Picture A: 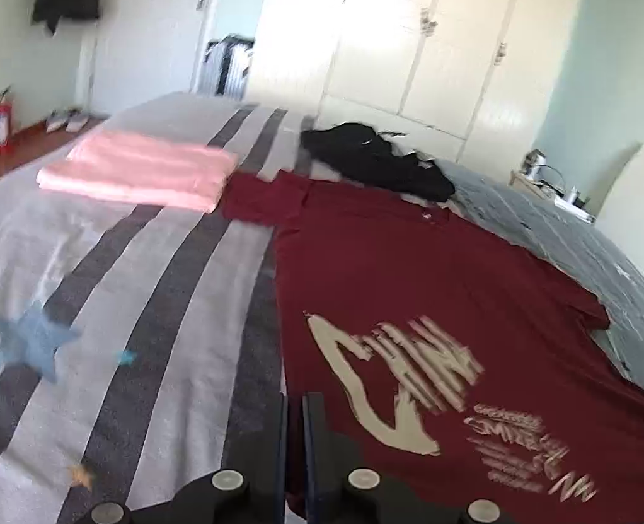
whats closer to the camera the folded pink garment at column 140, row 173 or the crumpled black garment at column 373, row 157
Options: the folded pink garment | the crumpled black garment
the folded pink garment
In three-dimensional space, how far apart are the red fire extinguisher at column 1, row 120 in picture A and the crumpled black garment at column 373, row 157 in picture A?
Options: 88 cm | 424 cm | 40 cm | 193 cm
193 cm
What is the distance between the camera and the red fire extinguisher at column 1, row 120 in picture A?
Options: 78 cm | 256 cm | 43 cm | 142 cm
142 cm
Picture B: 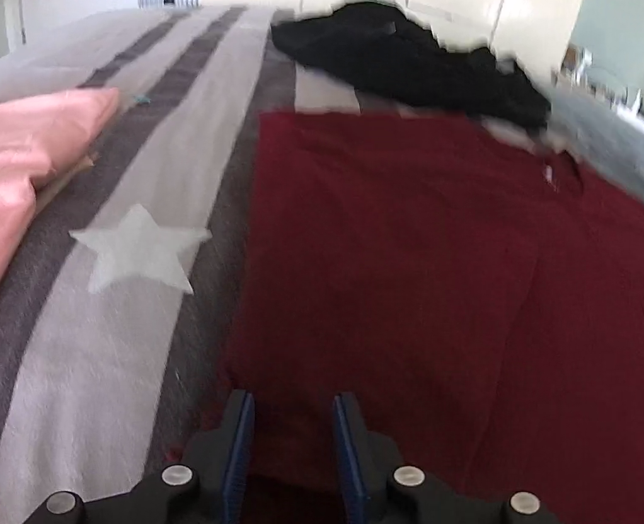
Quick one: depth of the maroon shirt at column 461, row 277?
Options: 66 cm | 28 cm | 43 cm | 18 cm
18 cm
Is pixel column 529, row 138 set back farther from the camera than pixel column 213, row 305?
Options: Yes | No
Yes
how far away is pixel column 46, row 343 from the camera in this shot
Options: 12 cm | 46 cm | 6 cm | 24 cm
12 cm
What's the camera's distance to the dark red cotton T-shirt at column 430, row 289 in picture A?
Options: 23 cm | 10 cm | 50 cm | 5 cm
50 cm
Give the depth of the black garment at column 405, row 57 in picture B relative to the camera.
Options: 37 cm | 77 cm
37 cm
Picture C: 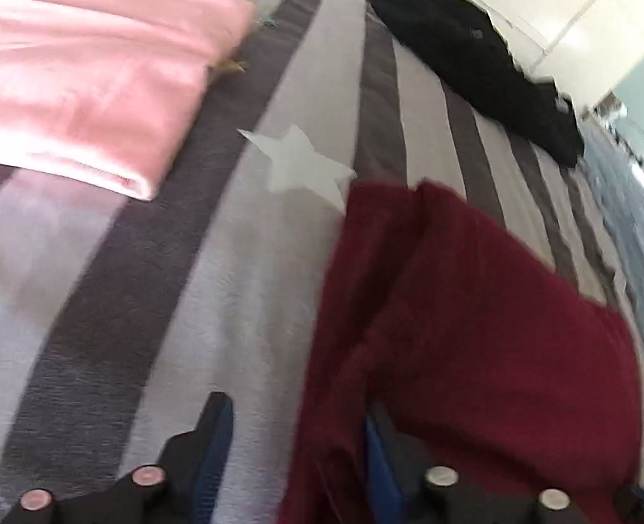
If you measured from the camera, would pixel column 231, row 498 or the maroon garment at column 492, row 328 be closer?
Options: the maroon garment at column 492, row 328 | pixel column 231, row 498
pixel column 231, row 498
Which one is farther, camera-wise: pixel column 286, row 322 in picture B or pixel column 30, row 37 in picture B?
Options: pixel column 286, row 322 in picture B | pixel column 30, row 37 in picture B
pixel column 30, row 37 in picture B
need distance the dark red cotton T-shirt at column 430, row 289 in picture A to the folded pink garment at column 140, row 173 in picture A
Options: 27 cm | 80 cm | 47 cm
47 cm
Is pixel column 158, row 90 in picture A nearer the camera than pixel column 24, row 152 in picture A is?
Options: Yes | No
No
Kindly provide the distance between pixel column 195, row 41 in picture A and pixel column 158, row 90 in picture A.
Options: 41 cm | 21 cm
41 cm
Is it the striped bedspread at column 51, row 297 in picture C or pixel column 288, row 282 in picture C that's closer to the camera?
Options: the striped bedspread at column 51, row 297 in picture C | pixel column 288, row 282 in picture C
the striped bedspread at column 51, row 297 in picture C
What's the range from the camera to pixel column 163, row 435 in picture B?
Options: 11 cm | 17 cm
11 cm
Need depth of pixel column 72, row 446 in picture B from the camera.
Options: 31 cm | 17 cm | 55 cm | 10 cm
10 cm
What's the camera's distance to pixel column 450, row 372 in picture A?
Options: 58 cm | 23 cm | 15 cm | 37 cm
37 cm
